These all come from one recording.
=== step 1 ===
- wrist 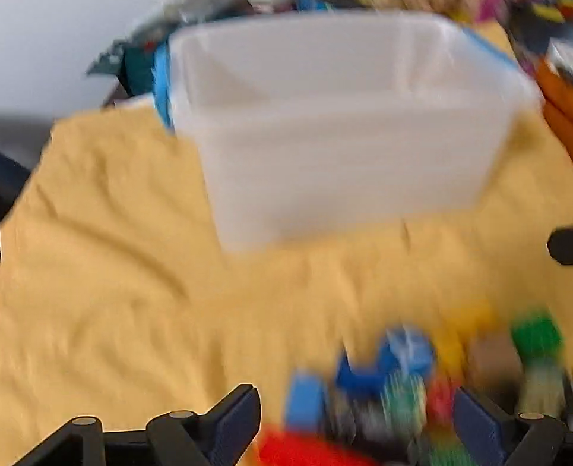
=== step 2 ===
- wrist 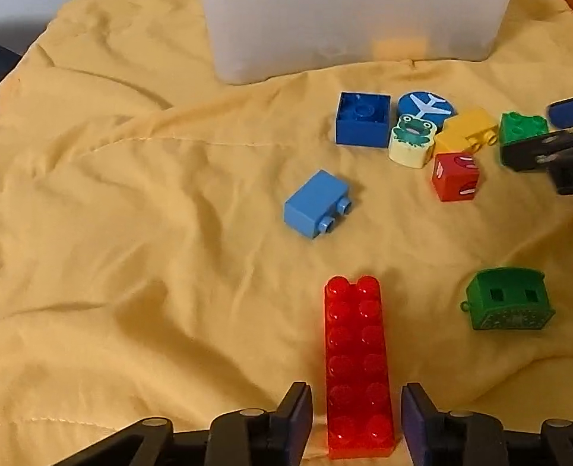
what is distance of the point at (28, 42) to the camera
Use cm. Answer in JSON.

{"estimate_cm": 78.8}

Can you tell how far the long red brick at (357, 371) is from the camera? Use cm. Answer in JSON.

{"estimate_cm": 14.8}

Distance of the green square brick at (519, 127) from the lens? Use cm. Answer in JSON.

{"estimate_cm": 24.2}

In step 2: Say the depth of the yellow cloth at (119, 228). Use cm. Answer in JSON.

{"estimate_cm": 23.2}

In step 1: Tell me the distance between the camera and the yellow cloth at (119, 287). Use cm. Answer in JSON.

{"estimate_cm": 32.0}

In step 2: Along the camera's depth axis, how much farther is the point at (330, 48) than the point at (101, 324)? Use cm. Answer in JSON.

{"estimate_cm": 13.8}

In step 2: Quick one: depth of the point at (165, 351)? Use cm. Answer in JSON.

{"estimate_cm": 17.4}

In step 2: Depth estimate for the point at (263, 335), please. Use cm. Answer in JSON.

{"estimate_cm": 19.0}

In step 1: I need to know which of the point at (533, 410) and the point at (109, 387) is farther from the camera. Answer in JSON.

{"estimate": "point at (109, 387)"}

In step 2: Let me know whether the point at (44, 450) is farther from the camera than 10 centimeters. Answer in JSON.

{"estimate": true}

